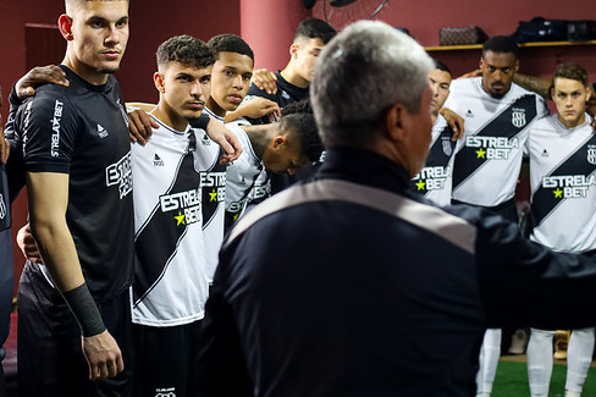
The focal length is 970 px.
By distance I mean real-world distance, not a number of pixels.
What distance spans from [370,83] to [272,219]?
26 centimetres

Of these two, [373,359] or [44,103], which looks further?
[44,103]

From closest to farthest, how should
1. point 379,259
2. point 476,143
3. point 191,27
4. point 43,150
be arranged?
point 379,259, point 43,150, point 476,143, point 191,27

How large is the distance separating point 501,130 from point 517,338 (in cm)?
187

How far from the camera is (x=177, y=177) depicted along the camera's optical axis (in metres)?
3.06

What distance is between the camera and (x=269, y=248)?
1.52 metres

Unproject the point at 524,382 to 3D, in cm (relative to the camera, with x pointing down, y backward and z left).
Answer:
(107, -570, -131)

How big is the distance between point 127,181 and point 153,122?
28 centimetres

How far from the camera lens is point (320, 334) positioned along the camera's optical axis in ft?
4.79

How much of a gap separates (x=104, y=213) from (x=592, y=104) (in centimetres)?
323

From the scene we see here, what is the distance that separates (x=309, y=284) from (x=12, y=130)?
1.66m

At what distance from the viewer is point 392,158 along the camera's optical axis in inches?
58.7

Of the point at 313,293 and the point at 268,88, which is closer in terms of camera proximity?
the point at 313,293

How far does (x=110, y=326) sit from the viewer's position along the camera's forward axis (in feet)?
9.45

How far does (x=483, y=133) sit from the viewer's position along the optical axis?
198 inches

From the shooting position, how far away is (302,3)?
5672 millimetres

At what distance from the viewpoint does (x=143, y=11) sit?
8154mm

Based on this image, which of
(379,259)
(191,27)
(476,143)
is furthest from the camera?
(191,27)

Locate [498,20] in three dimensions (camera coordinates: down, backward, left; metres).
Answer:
(-1.29, -7.02, -1.46)

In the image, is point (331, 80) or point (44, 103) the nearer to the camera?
point (331, 80)

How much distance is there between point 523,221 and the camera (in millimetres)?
6139

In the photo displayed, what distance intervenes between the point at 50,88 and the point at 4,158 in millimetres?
246

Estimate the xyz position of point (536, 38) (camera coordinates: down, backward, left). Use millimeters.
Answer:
(-1088, -6587, -1624)
